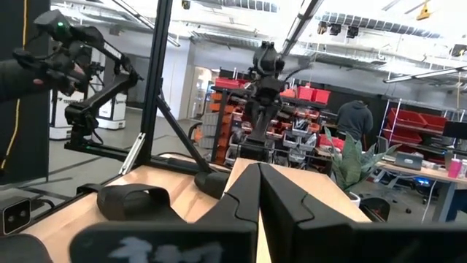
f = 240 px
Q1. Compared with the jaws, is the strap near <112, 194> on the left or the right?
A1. Should be left.

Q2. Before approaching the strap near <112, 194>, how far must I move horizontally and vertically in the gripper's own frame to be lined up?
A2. The gripper should go 243 millimeters left and 210 millimeters down.

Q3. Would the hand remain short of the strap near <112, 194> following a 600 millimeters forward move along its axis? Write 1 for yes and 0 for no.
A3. 0

